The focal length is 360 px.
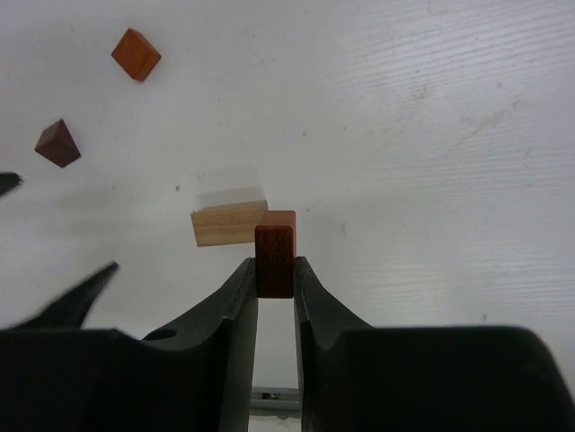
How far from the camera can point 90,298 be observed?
219 millimetres

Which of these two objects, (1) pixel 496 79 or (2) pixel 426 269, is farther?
(2) pixel 426 269

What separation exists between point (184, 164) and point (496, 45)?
0.262 m

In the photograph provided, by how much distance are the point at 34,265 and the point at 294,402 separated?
0.321m

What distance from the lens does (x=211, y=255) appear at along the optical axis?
1.100 ft

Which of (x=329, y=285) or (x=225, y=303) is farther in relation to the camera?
(x=329, y=285)

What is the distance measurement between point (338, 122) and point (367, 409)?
27.1cm

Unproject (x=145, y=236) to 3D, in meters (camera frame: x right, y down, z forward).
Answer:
(-0.142, 0.017, 0.349)

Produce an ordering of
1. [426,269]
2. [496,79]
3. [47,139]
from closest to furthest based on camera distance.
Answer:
[496,79], [426,269], [47,139]

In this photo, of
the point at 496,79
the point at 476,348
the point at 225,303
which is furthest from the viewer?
the point at 496,79

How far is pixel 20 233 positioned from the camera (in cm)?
38.7

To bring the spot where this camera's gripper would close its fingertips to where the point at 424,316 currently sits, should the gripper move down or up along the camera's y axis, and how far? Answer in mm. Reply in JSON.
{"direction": "down", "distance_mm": 63}

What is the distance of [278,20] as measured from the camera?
27.6 cm

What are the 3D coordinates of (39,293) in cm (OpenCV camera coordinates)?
(-28.4, 8.6, 40.0)

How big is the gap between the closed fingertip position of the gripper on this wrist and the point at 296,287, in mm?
41

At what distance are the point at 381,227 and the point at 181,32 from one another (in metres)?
0.233

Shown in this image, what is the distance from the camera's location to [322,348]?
4.1 cm

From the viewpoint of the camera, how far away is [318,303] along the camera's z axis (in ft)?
0.304

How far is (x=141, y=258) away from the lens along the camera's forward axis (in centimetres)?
35.6

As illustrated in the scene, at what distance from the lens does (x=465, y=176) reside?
26.8cm

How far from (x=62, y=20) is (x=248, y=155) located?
214 mm

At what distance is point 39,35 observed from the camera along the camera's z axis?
0.329 m

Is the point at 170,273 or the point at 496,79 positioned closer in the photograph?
the point at 496,79

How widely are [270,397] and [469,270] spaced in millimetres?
228

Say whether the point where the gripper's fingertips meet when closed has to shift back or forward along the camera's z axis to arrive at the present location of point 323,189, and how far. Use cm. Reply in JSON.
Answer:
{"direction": "forward", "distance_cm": 14.7}

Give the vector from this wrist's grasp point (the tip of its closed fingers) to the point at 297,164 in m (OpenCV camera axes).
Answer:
(0.012, -0.064, 0.148)

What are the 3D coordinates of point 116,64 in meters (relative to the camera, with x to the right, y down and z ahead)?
(-0.156, -0.139, 0.317)
